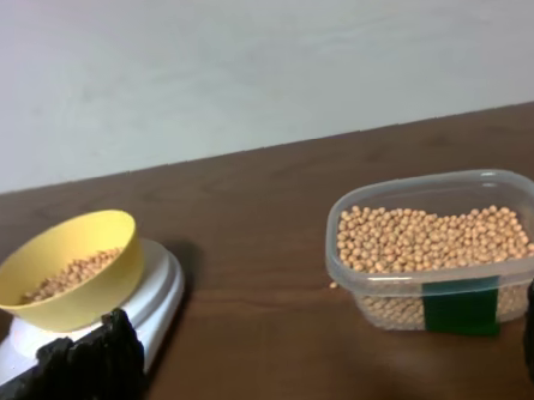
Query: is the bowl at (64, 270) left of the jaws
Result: Yes
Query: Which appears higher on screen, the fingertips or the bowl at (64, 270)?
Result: The bowl at (64, 270)
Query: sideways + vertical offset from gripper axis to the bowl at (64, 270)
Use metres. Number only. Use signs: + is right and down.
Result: -0.244, 0.143
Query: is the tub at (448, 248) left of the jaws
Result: No
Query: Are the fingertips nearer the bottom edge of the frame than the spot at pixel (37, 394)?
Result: No
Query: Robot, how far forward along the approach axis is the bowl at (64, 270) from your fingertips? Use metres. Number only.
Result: 0.234
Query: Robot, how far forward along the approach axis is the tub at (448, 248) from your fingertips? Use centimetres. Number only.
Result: 18.2
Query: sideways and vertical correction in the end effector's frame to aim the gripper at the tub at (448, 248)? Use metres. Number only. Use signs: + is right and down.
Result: 0.097, 0.085
